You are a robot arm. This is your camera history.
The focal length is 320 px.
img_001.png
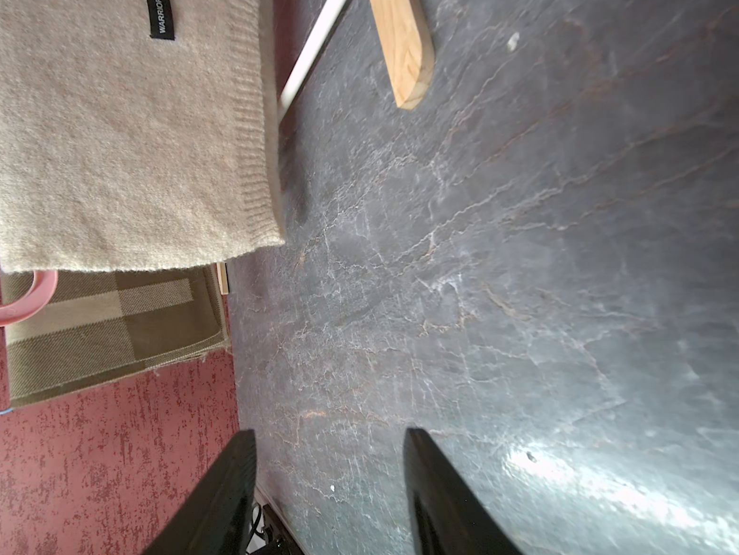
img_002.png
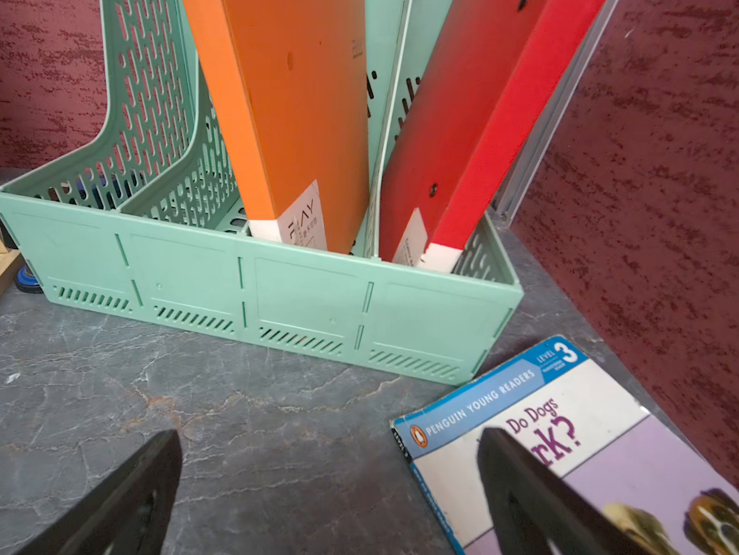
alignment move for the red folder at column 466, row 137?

Right 70 mm / up 71 mm.

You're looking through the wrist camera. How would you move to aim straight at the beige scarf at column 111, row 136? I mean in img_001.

Left 177 mm / up 61 mm.

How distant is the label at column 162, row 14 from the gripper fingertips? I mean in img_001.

324 mm.

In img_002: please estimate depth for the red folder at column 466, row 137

161 mm.

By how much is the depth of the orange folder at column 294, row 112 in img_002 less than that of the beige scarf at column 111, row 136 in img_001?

71 mm.

